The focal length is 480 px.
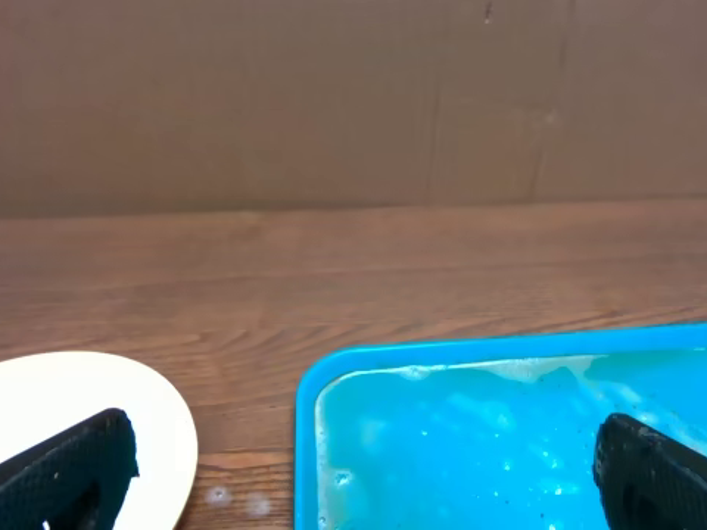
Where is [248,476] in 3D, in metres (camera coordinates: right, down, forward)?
(-0.061, 0.122, 0.277)

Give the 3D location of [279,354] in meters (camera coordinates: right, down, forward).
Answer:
(-0.057, 0.069, 0.371)

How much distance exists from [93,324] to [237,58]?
31.6cm

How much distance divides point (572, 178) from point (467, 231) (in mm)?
190

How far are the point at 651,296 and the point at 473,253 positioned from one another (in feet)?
0.568

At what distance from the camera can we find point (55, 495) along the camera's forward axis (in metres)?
0.073

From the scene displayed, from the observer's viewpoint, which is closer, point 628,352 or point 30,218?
point 628,352

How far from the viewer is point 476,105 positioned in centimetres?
56.9

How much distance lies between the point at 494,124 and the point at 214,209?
0.369m

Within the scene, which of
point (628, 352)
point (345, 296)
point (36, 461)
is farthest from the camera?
point (345, 296)

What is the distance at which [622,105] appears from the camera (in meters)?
0.584

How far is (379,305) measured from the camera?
1.410 feet

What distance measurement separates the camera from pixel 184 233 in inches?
21.98

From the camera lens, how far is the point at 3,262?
0.501m

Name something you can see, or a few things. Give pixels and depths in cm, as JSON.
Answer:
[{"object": "cardboard wall", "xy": [364, 89], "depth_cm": 55.0}]

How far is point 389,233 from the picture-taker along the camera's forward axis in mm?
558

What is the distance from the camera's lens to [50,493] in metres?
0.072

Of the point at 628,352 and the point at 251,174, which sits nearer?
the point at 628,352
